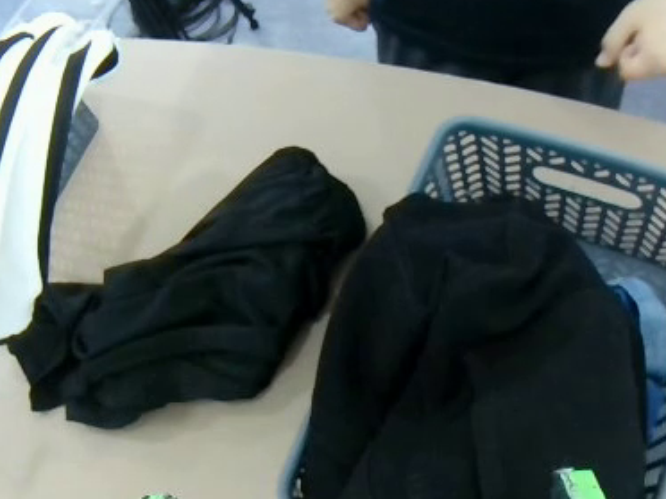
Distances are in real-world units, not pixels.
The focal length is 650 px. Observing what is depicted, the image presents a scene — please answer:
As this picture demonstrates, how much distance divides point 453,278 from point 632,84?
1.517 metres

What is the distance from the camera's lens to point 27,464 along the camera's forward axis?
582 millimetres

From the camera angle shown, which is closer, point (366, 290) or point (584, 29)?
point (366, 290)

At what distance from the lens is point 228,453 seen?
53.3 cm

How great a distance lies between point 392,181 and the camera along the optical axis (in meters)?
0.600

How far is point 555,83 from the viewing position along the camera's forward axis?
2.550 ft

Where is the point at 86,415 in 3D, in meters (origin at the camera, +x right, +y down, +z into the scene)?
(-0.230, 0.147, 0.560)

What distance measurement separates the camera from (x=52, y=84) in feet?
1.035

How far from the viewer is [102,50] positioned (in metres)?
0.342

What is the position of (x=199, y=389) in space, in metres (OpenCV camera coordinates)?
(-0.113, 0.114, 0.531)

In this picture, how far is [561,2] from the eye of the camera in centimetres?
64.8

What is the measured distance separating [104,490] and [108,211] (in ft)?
0.962

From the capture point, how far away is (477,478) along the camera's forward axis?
0.298m

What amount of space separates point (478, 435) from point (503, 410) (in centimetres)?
1.9

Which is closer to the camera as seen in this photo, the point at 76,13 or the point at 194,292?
the point at 194,292

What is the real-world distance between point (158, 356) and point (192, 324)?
0.040m
